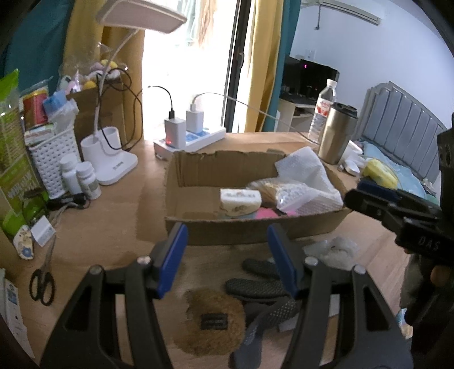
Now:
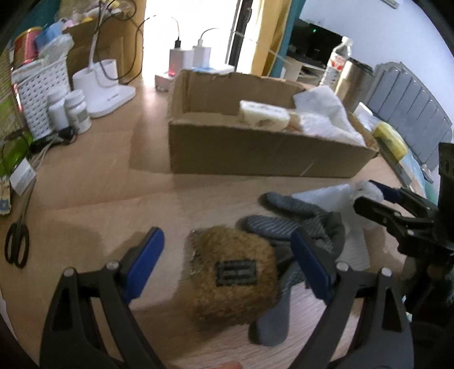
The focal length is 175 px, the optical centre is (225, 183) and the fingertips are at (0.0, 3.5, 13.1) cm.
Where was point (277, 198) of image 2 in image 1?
[254, 264]
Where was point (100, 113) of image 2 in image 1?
[108, 182]
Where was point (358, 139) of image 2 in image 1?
[336, 197]
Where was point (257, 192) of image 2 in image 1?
[239, 258]
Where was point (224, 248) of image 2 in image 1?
[207, 305]
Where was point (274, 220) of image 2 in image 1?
[250, 281]
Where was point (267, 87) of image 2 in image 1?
[250, 161]
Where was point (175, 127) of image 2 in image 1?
[168, 221]
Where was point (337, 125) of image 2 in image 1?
[315, 186]
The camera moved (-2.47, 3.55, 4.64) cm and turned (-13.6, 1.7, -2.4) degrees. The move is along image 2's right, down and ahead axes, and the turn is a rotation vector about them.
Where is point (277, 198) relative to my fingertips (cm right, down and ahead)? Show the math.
Match in image 1: (254, 264)
Lens distortion: small
Without the rotation = (254, 264) rotated by (13.6, -1.7, 2.4) degrees = (244, 218)
Shift in x = 244 − 277 = -33 px
Pixels from centre = 244 − 225 = 19 px
Depth = (focal length × move right − pixels from centre × move ahead) ÷ shift = (175 × (-2.47) − 19 × 4.64) ÷ (-33) = (-432.25 − 88.16) ÷ (-33) = -520.41 ÷ (-33) = 15.8 cm
Right of the camera ≈ 4.9 cm
Down from the camera ≈ 1.4 cm
Offset = (right, down, depth) − fingertips = (4.9, 1.4, 15.8) − (0.0, 3.5, 13.1) = (4.9, -2.1, 2.7) cm
Would the fingertips close on that exact spot? no
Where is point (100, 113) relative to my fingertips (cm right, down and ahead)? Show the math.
Match in image 1: (108, 182)
Lens distortion: too large to triangulate
Estimated depth ≈ 20.3 cm
Right of the camera ≈ -19.4 cm
Down from the camera ≈ -10.8 cm
Offset = (right, down, depth) − fingertips = (-19.4, -10.8, 20.3) − (0.0, 3.5, 13.1) = (-19.4, -14.3, 7.2) cm
Would the fingertips close on that exact spot? no
